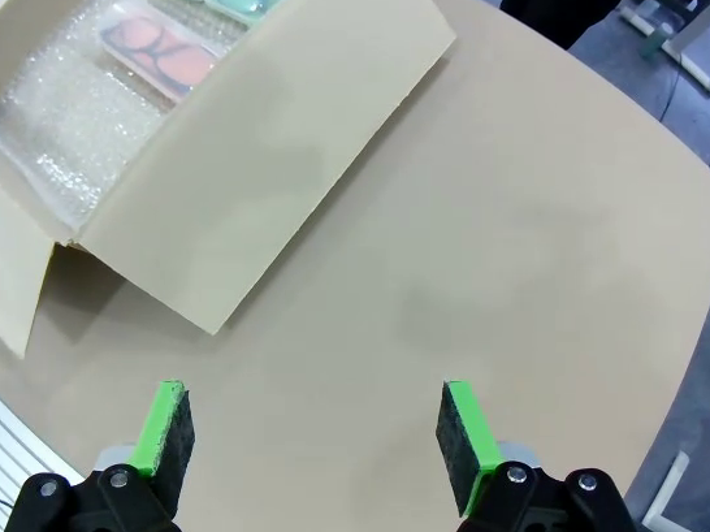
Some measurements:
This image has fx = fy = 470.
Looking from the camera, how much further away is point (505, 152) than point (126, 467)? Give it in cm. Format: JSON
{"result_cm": 30.3}
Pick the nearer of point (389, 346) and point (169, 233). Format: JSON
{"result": "point (169, 233)"}
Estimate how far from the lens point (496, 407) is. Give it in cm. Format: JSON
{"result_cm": 37.0}
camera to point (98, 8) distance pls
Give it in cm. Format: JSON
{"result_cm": 40.3}
